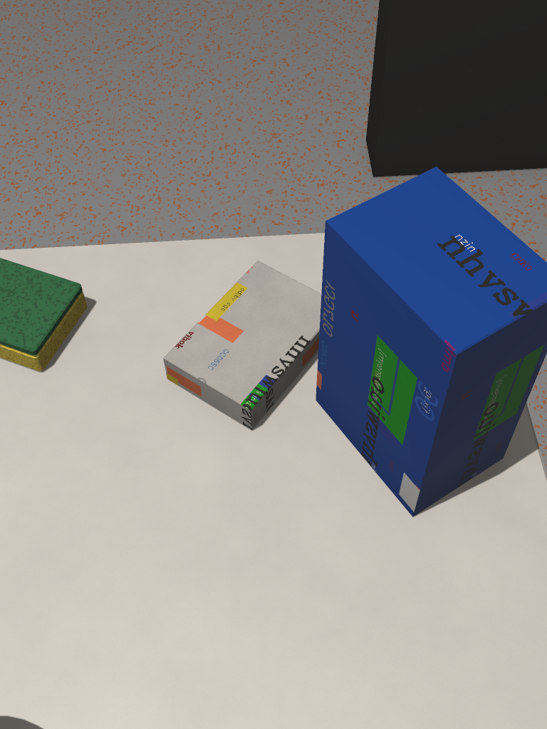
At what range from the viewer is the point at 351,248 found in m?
0.402

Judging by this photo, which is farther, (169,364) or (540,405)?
(540,405)

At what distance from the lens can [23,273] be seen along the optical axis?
57.0cm

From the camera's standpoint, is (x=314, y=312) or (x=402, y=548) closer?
(x=402, y=548)

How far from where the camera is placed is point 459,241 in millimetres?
401

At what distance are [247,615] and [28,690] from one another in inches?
4.59

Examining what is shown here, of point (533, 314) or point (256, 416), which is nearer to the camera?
point (533, 314)

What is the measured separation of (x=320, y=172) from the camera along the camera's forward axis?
70.23 inches

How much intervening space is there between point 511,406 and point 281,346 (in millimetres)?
147

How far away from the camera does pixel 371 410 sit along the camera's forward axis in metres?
0.469

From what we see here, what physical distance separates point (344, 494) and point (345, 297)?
12.8cm

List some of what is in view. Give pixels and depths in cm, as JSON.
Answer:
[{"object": "box", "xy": [428, 334], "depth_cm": 37.7}]

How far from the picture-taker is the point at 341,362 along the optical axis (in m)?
0.474

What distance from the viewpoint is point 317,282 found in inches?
23.38

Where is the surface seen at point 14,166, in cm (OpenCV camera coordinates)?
(-54.0, -41.2, 180.3)

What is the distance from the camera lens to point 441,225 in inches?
16.05

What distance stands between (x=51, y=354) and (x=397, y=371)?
243 millimetres

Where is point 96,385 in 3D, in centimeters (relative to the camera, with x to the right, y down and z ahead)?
(-11.2, 1.3, 54.6)
